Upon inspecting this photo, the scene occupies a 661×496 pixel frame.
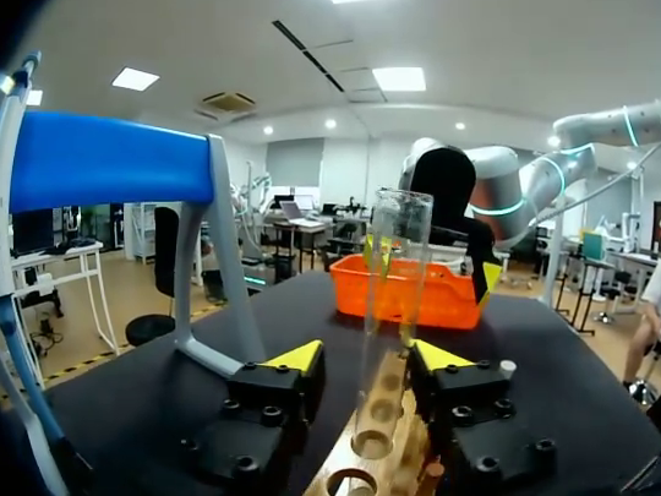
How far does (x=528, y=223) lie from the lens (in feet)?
1.215

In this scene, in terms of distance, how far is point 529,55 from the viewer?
4.642ft

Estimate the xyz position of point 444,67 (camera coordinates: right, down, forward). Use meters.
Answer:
(1.204, -2.039, 2.192)

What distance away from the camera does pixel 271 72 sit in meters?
2.679

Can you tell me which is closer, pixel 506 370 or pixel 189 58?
pixel 506 370

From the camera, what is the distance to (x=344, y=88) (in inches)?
124.54

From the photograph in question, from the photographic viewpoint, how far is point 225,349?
0.332 metres

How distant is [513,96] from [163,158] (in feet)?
12.423

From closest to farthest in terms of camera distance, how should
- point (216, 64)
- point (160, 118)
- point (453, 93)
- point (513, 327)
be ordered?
point (513, 327), point (216, 64), point (453, 93), point (160, 118)

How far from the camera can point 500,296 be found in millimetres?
576

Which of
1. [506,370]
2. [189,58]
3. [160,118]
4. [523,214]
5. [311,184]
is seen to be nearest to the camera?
[506,370]

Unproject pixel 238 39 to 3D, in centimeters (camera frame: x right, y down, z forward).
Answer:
(-102.2, -206.0, 187.0)

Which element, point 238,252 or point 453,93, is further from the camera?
point 453,93

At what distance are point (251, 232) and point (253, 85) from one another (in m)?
2.082

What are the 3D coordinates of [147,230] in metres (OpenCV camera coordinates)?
(-3.092, -0.274, 3.566)

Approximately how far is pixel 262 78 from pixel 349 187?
119.97 inches

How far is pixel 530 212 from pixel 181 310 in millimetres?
577

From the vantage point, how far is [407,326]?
0.088 metres

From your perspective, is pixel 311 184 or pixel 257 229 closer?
pixel 257 229

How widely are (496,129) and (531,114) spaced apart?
2.768 feet

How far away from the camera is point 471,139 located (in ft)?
13.984

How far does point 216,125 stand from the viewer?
447.2 centimetres

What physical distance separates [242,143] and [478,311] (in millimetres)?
6198
